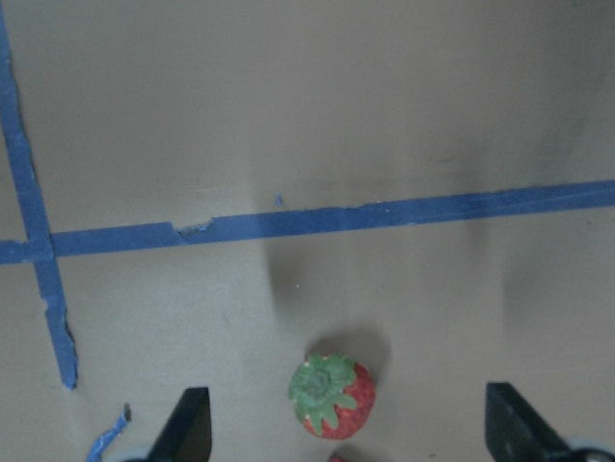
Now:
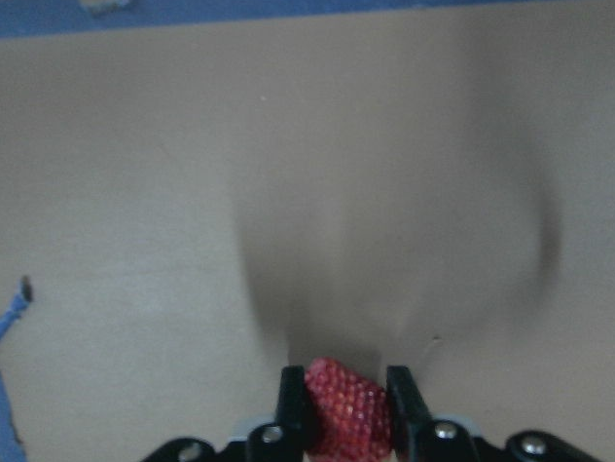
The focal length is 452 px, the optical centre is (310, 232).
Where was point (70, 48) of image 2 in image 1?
[165, 255]
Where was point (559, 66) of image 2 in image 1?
[518, 262]
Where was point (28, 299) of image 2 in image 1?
[128, 420]
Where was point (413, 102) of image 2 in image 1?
[407, 288]
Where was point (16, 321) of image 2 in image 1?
[118, 434]
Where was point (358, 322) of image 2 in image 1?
[369, 441]
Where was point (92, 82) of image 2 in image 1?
[179, 277]
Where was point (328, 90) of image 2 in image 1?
[344, 280]
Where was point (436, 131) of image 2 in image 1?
[425, 307]
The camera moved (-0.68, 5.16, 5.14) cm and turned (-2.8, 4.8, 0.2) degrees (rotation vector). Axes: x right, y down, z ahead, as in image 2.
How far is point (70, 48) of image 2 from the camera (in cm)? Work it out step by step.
Same point in image 1: (165, 255)
Lens distortion: small
Corrected for the turn = (165, 255) rotated by (2.8, -4.8, -0.2) degrees = (122, 234)
Disparity in y = 234 - 48 = 186 px
Pixels from centre = 234 - 232 = 2 px
Depth = (focal length × move down - pixels from centre × move ahead) / disparity = (452 × 5.16 - 2 × 5.14) / 186 = (2332.32 - 10.28) / 186 = 2322.04 / 186 = 12.5 cm
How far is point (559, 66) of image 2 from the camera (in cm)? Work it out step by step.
Same point in image 1: (518, 262)
Lens distortion: small
Corrected for the turn = (518, 262) rotated by (2.8, -4.8, -0.2) degrees = (473, 239)
Disparity in y = 239 - 66 = 173 px
Pixels from centre = 239 - 232 = 7 px
Depth = (focal length × move down - pixels from centre × move ahead) / disparity = (452 × 5.16 - 7 × 5.14) / 173 = (2332.32 - 35.98) / 173 = 2296.34 / 173 = 13.3 cm
